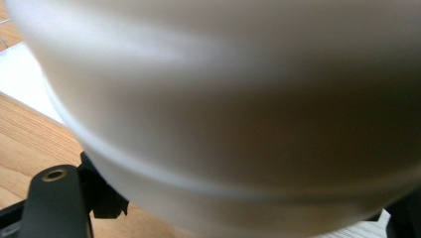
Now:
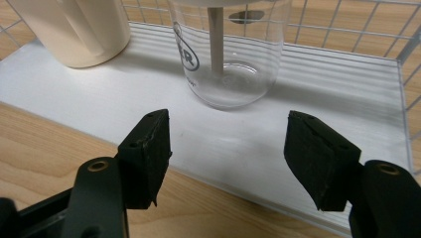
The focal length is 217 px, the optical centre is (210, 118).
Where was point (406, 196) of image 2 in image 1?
on the gripper
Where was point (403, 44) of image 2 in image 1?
out of view
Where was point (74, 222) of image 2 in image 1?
on the gripper
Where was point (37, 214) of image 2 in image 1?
on the gripper
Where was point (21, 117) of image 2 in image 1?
[18, 110]
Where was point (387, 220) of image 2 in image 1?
on the gripper
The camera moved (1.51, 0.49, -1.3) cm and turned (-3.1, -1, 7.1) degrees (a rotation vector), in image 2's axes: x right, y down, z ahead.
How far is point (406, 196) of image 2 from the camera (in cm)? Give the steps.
In image 1: it moves with the camera, so can't triangulate
Estimated depth ≈ 5.5 cm
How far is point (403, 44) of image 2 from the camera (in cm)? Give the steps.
In image 1: out of view, so can't triangulate
Estimated depth ≈ 21.7 cm
